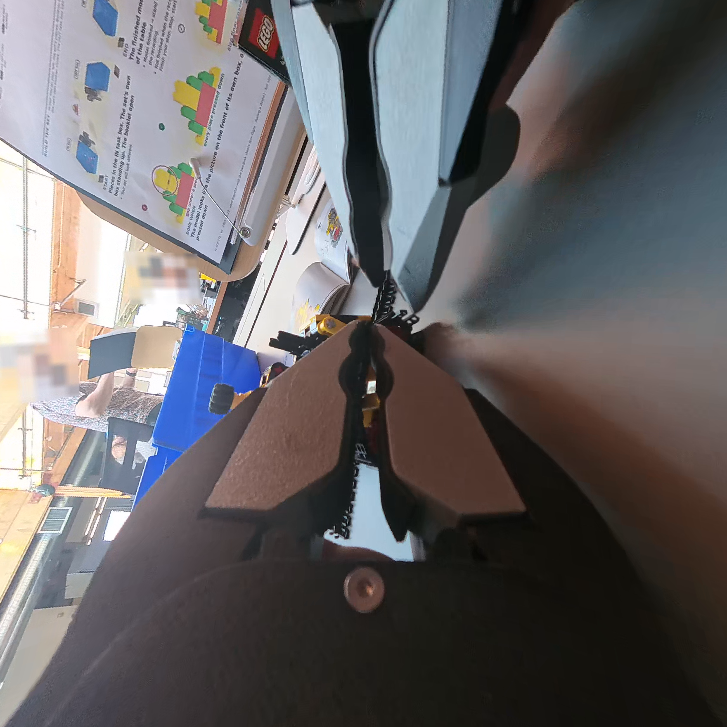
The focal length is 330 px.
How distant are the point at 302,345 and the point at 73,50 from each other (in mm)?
444

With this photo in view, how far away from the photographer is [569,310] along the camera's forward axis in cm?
10.4

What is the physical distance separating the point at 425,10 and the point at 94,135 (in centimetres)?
45.3

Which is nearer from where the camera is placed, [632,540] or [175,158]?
[632,540]

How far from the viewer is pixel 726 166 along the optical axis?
78mm

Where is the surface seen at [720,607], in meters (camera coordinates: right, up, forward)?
(0.069, -0.047, 0.064)

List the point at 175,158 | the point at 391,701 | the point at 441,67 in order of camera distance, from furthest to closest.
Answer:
1. the point at 175,158
2. the point at 441,67
3. the point at 391,701

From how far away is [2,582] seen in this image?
15.825ft

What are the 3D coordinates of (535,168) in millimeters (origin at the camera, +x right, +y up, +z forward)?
(68, 77, 129)

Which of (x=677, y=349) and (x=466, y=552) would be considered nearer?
(x=466, y=552)

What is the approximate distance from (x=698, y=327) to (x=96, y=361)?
2.373 metres

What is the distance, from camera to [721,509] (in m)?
0.067

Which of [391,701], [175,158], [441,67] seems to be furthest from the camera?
[175,158]

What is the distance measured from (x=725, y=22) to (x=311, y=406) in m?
0.149

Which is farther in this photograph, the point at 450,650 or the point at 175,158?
the point at 175,158

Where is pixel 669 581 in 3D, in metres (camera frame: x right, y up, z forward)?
(0.065, -0.046, 0.071)

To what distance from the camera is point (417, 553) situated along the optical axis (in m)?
0.132

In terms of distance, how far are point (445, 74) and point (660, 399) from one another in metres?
0.093

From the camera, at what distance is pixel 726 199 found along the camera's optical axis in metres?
0.076

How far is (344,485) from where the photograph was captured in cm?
7.6

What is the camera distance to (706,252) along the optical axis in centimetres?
7.7

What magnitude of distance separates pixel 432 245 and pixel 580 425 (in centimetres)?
7.2

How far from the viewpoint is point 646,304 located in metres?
0.086
